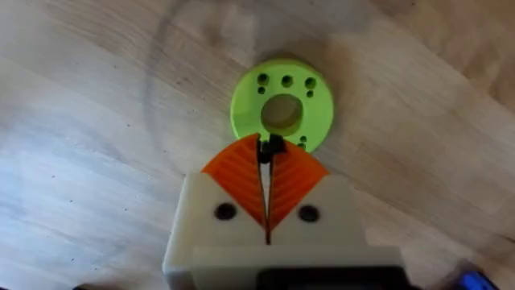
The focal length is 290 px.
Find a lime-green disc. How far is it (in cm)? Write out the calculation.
Location: (282, 77)
Edges: (234, 92), (333, 112)
Apparent span = sqrt((333 - 234)^2 + (112 - 92)^2) = 101 px
Real span ≈ 8.7 cm
Depth = focal length * real span / apparent span = 290 * 8.7 / 101 = 25.0 cm
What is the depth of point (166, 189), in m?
0.296
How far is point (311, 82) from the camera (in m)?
0.250
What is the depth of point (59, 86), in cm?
25.4
